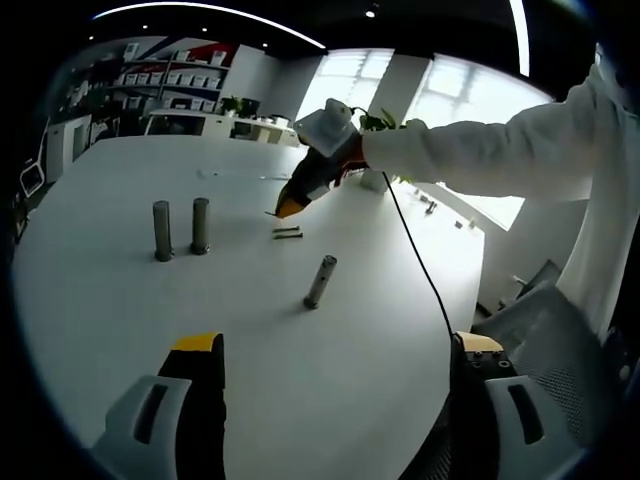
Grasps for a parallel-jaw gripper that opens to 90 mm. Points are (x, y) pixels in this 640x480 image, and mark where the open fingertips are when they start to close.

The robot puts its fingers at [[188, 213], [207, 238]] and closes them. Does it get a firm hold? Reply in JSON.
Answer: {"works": true}

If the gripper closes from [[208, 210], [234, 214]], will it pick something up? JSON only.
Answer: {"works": false, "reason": "misses"}

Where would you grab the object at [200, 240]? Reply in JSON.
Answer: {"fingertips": [[183, 220], [217, 230]]}

